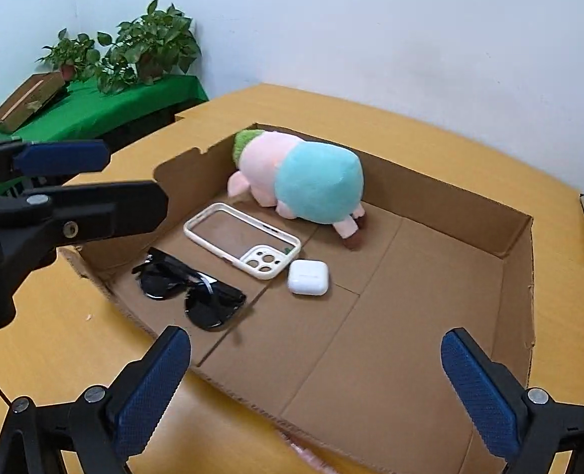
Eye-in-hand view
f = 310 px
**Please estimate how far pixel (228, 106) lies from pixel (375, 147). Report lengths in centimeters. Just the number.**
43.8

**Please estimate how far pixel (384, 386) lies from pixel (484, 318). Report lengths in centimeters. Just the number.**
15.6

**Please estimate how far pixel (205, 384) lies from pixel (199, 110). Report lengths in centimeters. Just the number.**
73.9

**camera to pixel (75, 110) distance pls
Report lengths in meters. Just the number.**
0.911

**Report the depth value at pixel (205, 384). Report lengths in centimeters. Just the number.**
25.6

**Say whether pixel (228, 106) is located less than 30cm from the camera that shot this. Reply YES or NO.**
NO

